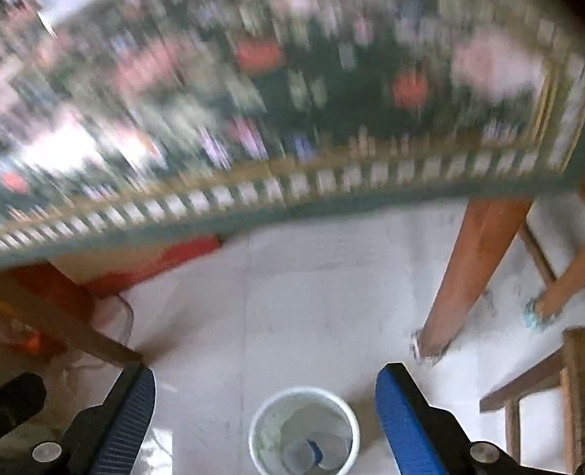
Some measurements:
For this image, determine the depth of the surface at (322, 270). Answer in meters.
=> 0.944 meters
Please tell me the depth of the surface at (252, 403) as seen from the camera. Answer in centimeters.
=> 81.3 centimeters
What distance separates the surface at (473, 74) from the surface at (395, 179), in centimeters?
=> 8.6 centimeters
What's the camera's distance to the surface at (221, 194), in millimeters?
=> 262 millimeters
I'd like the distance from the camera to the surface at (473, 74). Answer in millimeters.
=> 185 millimeters
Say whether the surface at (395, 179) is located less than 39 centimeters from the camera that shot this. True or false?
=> true
